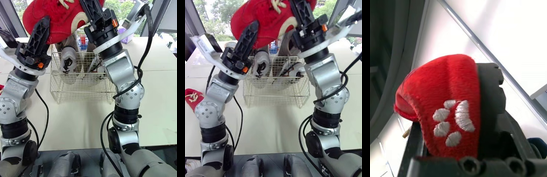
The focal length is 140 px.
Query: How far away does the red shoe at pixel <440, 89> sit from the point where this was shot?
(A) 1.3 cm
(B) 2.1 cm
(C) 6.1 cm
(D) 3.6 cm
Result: (C) 6.1 cm
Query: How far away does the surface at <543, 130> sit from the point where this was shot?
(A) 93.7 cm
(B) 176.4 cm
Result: (A) 93.7 cm
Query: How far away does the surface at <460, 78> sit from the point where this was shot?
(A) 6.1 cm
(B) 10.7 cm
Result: (A) 6.1 cm
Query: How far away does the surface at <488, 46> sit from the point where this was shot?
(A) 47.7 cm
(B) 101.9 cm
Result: (B) 101.9 cm
